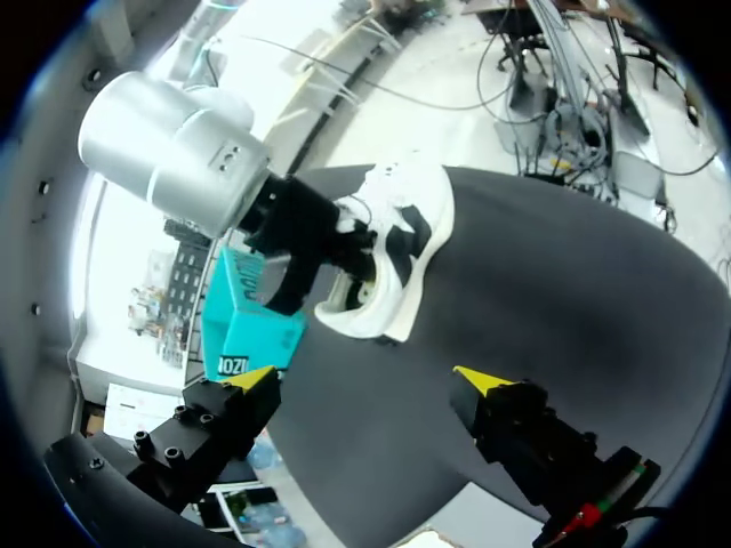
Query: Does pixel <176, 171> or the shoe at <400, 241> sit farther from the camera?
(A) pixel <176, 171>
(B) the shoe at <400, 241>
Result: B
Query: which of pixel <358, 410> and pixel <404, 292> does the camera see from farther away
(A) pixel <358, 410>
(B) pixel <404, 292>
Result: A
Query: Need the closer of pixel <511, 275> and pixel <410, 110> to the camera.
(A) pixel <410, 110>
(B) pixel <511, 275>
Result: B
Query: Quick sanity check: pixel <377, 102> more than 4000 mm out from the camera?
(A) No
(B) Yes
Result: A
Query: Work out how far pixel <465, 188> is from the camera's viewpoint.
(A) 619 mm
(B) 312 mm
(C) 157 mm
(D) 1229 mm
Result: B
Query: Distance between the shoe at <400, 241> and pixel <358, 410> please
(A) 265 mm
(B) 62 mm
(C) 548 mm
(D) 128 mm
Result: A
